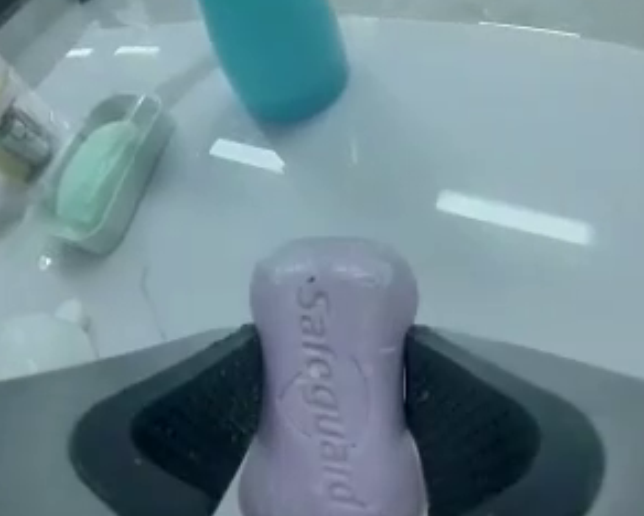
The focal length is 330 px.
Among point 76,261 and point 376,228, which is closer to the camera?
point 376,228

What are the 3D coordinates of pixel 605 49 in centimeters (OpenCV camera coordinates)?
(19.5, -12.9, 15.2)

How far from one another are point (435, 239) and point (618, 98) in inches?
5.82

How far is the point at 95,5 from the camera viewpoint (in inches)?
73.26

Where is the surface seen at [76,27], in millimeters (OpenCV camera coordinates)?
(-1881, -1576, 1759)

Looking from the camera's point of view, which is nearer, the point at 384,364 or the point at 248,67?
the point at 384,364

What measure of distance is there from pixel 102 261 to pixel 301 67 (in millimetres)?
179

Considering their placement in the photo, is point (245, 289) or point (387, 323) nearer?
point (387, 323)

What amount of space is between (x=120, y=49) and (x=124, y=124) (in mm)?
214

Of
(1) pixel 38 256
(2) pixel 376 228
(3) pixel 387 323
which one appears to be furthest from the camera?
(1) pixel 38 256

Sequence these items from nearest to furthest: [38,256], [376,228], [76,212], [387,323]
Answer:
1. [387,323]
2. [376,228]
3. [76,212]
4. [38,256]

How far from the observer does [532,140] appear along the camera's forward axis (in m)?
0.152

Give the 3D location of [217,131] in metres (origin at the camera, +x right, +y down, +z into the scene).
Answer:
(-0.075, -0.086, 0.216)

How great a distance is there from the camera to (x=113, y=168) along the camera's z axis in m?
0.192

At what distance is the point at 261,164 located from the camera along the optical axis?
0.196 metres

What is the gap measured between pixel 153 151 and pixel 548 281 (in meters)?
0.251

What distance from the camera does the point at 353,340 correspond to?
8.9cm

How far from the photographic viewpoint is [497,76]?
6.70 inches

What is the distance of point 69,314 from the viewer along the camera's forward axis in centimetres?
18.1

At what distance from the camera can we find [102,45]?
13.26 inches

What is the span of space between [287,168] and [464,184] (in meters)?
0.099

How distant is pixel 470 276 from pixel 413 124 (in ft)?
0.303

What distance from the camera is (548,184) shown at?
0.144m
